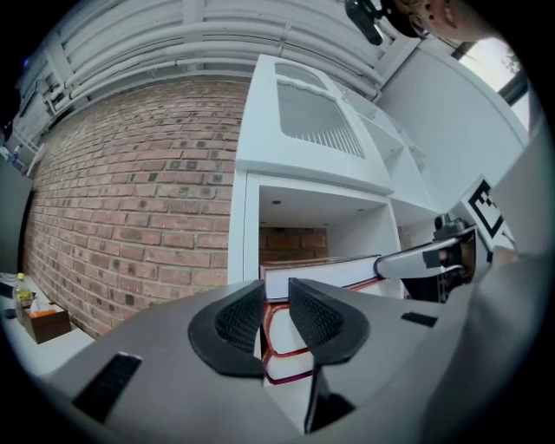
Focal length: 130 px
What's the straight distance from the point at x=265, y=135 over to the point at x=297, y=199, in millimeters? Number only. 105
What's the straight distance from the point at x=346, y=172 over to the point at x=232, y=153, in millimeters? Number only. 483
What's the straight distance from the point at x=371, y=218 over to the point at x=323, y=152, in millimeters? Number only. 187
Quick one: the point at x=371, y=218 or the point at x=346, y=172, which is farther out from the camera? point at x=371, y=218
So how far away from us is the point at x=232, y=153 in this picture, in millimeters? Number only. 509
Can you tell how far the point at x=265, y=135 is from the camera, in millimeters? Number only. 161
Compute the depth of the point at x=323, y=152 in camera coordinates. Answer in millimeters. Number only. 178
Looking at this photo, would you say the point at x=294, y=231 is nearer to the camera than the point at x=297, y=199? no
